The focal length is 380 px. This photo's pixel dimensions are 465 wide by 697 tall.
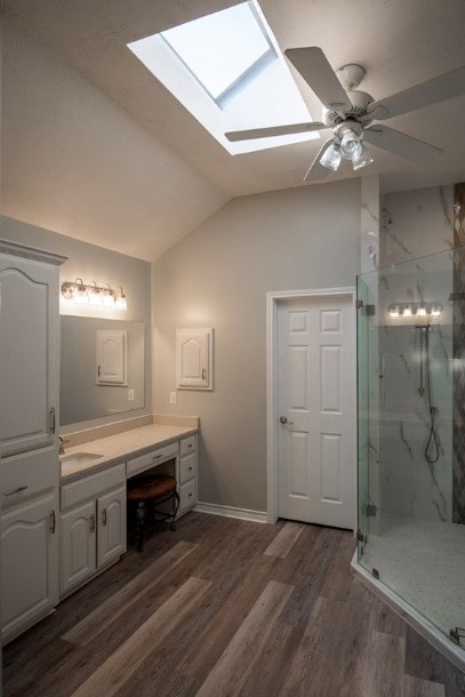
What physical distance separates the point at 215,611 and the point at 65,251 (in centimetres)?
277

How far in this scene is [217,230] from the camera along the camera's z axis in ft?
12.2

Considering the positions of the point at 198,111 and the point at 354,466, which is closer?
the point at 198,111

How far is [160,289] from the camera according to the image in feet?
13.2

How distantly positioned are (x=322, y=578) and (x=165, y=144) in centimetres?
323

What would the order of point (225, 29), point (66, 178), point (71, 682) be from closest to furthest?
point (71, 682) → point (225, 29) → point (66, 178)

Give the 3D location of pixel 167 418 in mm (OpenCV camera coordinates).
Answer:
(-654, 716, 3937)

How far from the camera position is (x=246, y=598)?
95.1 inches

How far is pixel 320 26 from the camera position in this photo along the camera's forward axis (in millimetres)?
1710

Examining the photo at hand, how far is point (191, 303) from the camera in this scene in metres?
3.86

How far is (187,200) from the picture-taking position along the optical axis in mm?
3400

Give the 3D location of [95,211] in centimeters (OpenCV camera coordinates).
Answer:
(-104, -105, 302)

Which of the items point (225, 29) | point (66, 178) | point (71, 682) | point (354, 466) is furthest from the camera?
point (354, 466)

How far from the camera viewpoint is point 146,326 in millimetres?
4013

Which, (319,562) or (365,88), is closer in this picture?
(365,88)

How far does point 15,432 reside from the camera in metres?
2.09

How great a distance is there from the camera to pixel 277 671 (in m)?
1.85

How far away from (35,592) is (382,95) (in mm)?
3418

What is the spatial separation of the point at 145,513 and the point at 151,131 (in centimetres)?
287

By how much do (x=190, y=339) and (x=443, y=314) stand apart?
226 centimetres

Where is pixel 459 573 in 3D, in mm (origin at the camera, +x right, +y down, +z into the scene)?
(1544, 1523, 2489)

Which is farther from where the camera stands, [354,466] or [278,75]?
[354,466]

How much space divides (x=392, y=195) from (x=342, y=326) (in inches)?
53.3
